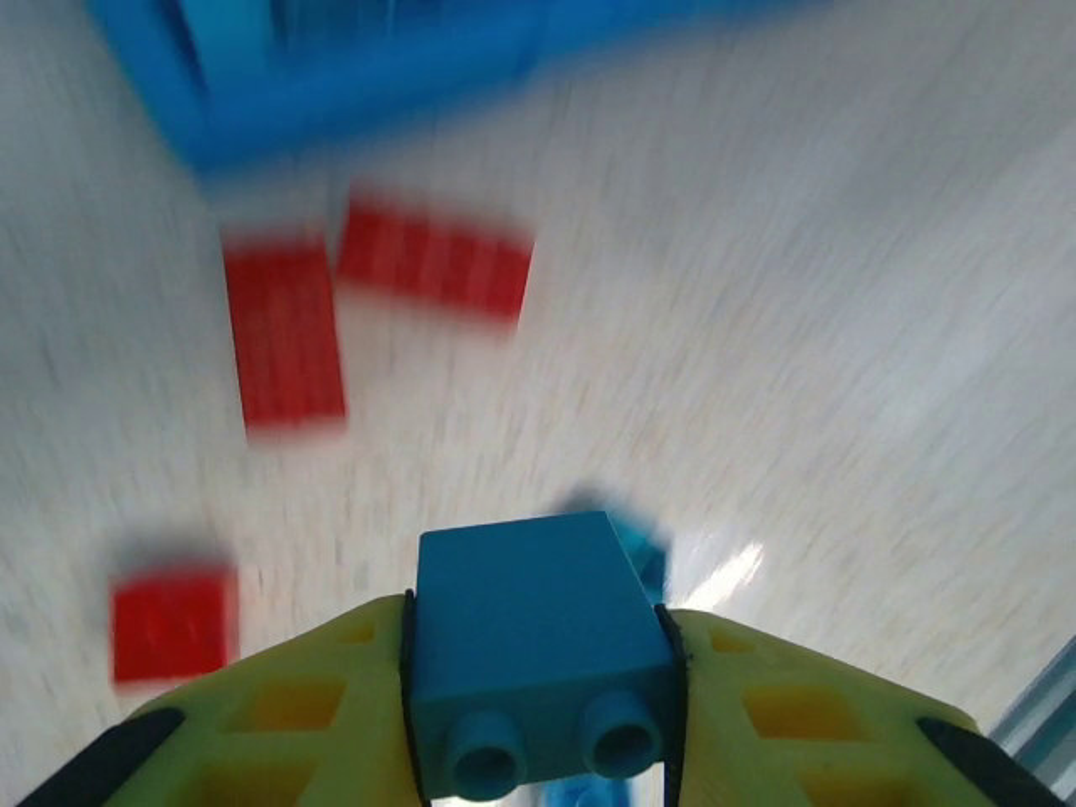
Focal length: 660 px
lens-to-light blue lego at (543, 673) distance - 7.4 cm
the light blue lego at (543, 673) aperture needed - 3.0 cm
